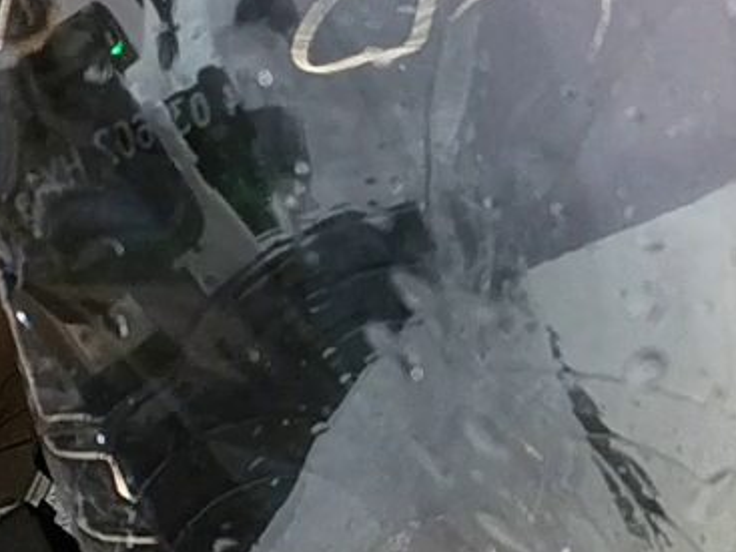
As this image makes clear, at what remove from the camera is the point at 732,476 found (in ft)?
1.282

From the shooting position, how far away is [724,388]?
0.449 m

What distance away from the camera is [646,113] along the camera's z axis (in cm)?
64.3

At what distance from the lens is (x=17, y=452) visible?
3.037 m

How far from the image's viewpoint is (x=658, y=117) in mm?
646

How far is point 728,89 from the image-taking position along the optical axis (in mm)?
646

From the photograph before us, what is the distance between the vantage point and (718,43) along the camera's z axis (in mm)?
626

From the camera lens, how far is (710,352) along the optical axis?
48.1cm
